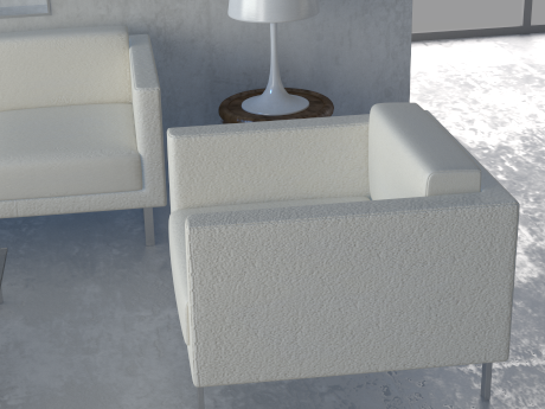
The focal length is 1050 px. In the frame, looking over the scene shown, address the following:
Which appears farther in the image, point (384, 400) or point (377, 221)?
point (384, 400)

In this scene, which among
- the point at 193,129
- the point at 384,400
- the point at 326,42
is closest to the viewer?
the point at 384,400

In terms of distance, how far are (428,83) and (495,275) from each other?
10.1 ft

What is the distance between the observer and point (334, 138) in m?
3.13

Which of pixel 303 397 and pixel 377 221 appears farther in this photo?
pixel 303 397

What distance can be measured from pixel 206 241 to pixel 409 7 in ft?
7.47

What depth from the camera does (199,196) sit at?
3129mm

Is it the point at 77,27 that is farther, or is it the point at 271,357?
the point at 77,27

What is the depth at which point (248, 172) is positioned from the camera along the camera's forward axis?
10.3 feet

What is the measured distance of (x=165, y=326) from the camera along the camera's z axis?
10.6ft

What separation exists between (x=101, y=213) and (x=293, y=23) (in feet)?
3.73

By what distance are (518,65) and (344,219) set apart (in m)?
3.62

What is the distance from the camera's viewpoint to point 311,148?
3.13 m

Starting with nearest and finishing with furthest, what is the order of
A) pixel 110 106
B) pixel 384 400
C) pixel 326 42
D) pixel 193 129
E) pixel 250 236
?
1. pixel 250 236
2. pixel 384 400
3. pixel 193 129
4. pixel 110 106
5. pixel 326 42

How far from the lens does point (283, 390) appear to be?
289cm

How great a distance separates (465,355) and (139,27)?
218 centimetres

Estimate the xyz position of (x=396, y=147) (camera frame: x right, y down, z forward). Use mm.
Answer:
(325, -151, 2807)

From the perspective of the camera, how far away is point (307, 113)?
4030 mm

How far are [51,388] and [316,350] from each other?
79 centimetres

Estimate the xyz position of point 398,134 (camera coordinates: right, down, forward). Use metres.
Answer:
(0.33, -0.19, 2.83)

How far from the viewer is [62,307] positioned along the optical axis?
334 centimetres

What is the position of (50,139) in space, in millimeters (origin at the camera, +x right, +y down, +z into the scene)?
(-793, -233, 3700)

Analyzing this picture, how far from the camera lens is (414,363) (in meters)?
2.68
